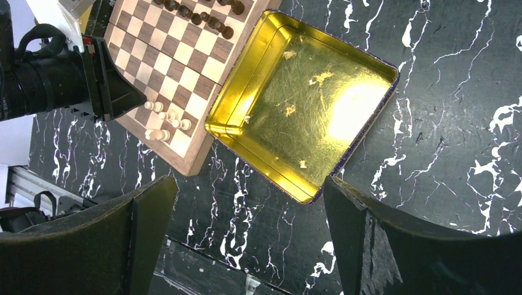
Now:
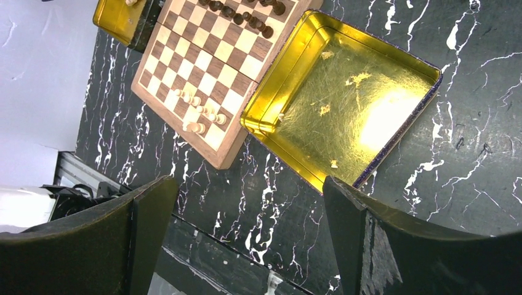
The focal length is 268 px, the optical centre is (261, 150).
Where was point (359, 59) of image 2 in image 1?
[321, 58]
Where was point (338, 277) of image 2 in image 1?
[314, 275]
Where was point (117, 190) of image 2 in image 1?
[80, 204]
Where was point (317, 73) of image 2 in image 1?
[281, 73]
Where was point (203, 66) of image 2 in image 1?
[163, 69]
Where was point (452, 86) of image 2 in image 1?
[409, 83]
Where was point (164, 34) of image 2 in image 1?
[117, 35]
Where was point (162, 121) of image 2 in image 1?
[124, 129]
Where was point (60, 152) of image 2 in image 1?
[10, 167]
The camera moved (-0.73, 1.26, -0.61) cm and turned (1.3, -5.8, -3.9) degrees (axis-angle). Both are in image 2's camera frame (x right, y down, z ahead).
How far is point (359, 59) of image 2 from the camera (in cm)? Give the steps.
In image 1: (321, 58)
Lens distortion: small
Without the rotation = (321, 58) rotated by (-1.3, 5.8, 3.9) degrees = (356, 67)
Parallax in y = 67 - 59 = 8 px, too small to triangulate
Estimated depth ~ 32.7 cm
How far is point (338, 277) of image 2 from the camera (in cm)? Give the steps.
In image 1: (314, 275)
Lens distortion: small
Without the rotation = (314, 275) rotated by (-1.3, 5.8, 3.9) degrees = (334, 290)
Parallax in y = 290 - 277 = 13 px
Pixels from centre = 290 - 150 = 140 px
Depth = (focal length * move down - pixels from centre * move ahead) / parallax = (268 * 1.26 - 140 * (-0.61)) / 13 = (337.68 - (-85.4)) / 13 = 423.08 / 13 = 32.5 cm
